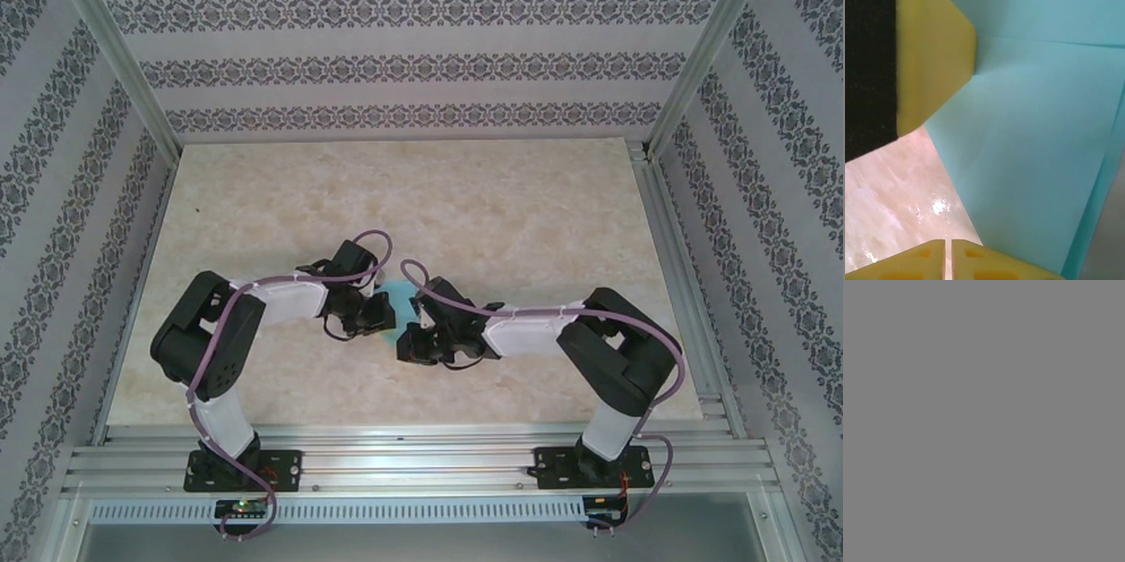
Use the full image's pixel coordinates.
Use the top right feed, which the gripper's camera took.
[request] If you want to line up with the paper at (1039,152), is it a left or a right move?
[reply] right
[request] Which way in the onboard image, up or down, gets the tool pointing at the paper at (1039,152)?
[reply] up
